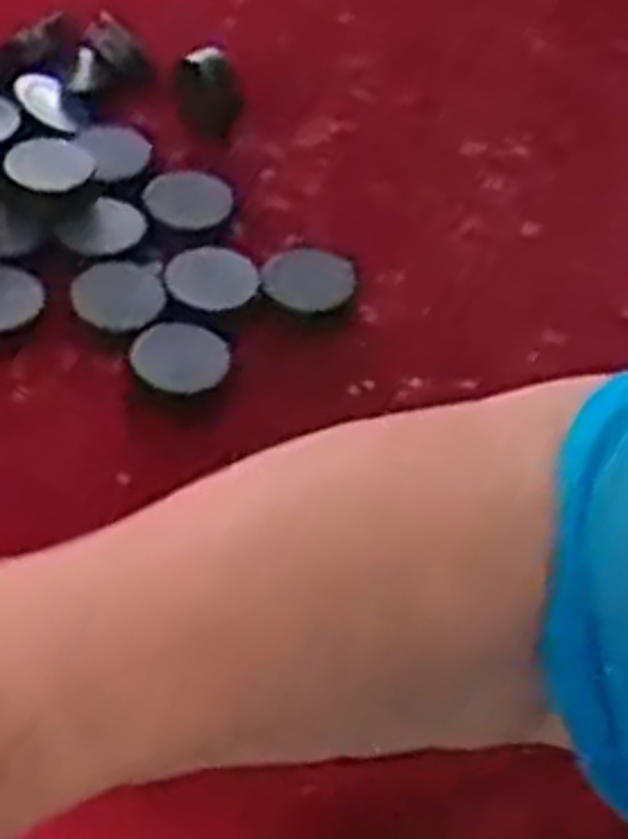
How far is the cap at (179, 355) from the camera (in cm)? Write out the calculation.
Edges: (128, 359), (232, 359)
True size ~ 3.4 cm
Apparent size = 232 - 128 = 104 px
Focal length ~ 1440 px
Distance = focal length * true size / apparent size = 1440 * 3.4 / 104 = 47.1 cm
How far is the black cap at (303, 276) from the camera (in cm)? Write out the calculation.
Edges: (260, 280), (357, 280)
True size ~ 3.4 cm
Apparent size = 357 - 260 = 97 px
Distance = focal length * true size / apparent size = 1440 * 3.4 / 97 = 50.5 cm
